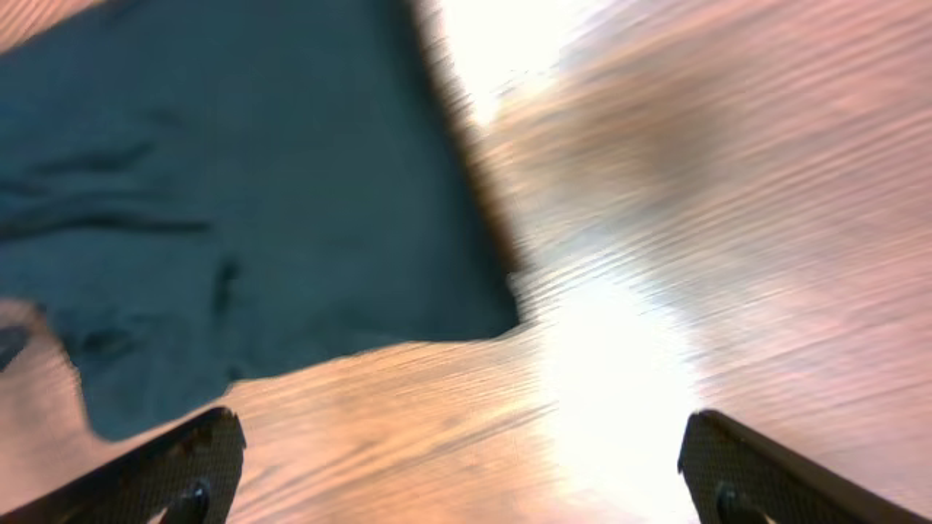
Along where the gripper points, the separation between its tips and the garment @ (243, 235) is 19.3 centimetres.
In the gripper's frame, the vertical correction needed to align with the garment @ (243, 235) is 3.4 centimetres down.
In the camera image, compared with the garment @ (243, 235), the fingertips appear lower.
